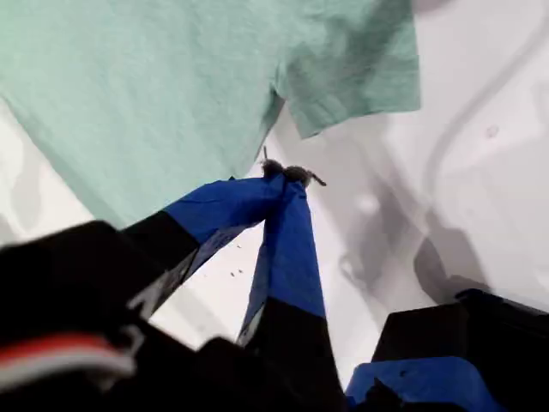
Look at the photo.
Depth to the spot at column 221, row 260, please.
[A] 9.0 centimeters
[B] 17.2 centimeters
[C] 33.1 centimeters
[C]
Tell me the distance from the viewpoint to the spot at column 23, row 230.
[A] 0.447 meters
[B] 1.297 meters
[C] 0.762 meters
[A]
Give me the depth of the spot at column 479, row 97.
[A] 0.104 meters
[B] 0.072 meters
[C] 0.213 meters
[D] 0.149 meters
[C]
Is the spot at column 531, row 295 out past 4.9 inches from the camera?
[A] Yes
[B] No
[A]
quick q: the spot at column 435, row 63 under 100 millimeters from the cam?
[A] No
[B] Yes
[A]
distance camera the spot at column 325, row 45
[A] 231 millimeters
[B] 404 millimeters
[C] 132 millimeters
[A]
